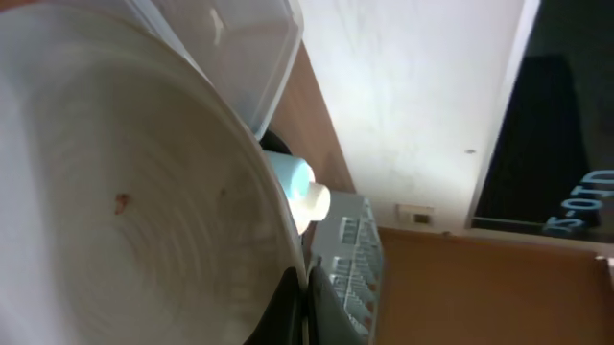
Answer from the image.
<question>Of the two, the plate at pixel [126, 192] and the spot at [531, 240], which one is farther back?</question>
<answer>the spot at [531, 240]</answer>
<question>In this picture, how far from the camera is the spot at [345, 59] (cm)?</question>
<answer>61.7 cm</answer>
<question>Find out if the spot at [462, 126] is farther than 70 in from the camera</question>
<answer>no</answer>
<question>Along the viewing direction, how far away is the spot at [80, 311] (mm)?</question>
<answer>134 mm</answer>
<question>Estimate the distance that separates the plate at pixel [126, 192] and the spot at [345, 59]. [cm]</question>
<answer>55.9 cm</answer>
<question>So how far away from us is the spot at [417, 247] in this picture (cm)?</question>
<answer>123.2 cm</answer>
